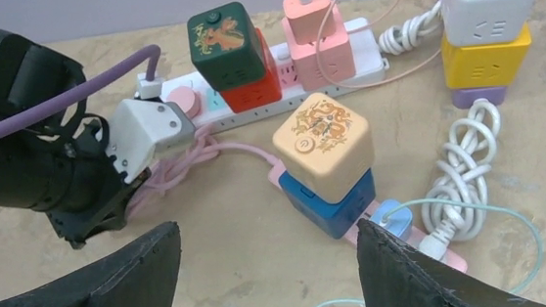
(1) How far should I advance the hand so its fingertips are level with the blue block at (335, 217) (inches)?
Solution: 4.7 inches
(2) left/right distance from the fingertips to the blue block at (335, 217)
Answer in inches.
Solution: 2.1 inches to the right
